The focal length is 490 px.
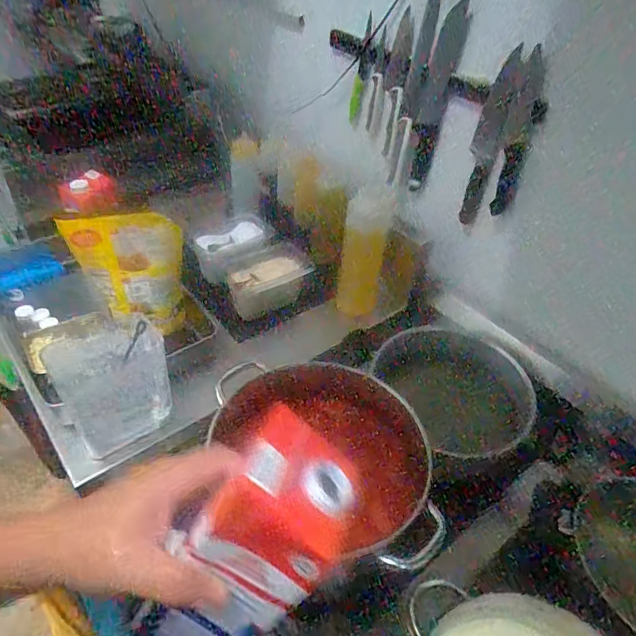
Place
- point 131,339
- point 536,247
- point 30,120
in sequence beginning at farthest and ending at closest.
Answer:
1. point 536,247
2. point 30,120
3. point 131,339

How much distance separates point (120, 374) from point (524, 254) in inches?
26.83

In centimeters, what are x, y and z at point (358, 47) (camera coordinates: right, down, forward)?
(7.0, -47.2, 86.0)

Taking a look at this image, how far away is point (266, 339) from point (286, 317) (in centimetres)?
5.3

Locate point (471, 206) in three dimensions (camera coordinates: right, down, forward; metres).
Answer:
(0.262, -0.191, 0.841)

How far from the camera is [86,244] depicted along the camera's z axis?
72.6 cm

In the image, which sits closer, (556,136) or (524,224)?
(556,136)

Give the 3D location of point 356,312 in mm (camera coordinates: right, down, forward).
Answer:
(72, -10, 927)

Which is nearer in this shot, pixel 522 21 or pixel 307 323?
pixel 522 21

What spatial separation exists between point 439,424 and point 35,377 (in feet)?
1.970

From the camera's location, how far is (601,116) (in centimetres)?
70.9

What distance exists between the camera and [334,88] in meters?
0.938

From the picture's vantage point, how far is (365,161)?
95.2 cm

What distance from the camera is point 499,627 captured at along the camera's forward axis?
554 millimetres

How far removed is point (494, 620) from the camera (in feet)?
1.827

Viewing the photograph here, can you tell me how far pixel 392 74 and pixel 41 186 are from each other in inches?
26.56

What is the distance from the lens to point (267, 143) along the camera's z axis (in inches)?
39.01

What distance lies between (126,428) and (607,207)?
815mm

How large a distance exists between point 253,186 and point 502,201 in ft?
1.780

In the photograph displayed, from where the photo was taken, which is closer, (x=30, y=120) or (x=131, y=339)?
(x=131, y=339)

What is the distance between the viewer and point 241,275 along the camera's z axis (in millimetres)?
827

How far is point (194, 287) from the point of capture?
0.802m

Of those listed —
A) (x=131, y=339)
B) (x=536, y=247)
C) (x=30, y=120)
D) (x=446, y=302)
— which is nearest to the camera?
(x=131, y=339)
